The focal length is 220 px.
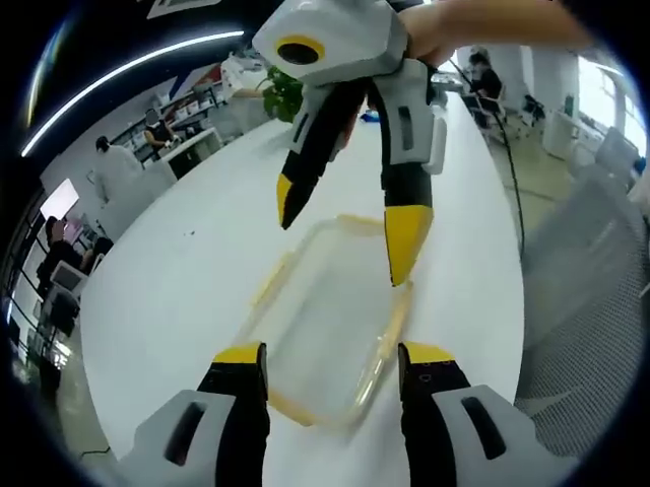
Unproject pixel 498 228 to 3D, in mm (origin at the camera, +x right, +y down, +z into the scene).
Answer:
(246, -22, 249)

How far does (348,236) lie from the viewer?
0.300 metres

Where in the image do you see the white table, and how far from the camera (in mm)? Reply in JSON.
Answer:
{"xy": [174, 274], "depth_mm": 326}

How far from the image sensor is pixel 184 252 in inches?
14.46

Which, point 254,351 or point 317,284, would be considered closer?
point 254,351

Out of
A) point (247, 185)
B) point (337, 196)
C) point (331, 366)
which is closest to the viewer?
point (331, 366)

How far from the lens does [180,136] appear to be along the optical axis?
2998mm

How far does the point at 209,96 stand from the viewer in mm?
3181

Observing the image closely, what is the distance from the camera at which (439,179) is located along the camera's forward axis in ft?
1.174

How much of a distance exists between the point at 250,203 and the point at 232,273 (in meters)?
0.188

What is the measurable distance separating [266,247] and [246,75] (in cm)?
143.0

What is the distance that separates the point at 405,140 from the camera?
0.327ft

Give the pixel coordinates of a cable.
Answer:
(513, 172)

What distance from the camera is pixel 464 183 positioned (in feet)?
1.109

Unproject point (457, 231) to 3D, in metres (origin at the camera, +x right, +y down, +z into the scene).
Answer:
(0.175, -0.016, 0.264)

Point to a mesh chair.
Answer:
[594, 305]

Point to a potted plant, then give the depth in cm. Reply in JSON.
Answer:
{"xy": [282, 96], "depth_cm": 55.9}

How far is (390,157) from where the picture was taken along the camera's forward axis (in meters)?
0.106

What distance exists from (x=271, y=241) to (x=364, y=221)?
0.473 ft

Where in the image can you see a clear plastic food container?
[323, 327]

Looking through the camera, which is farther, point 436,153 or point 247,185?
point 247,185

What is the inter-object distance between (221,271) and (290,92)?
1.869 feet
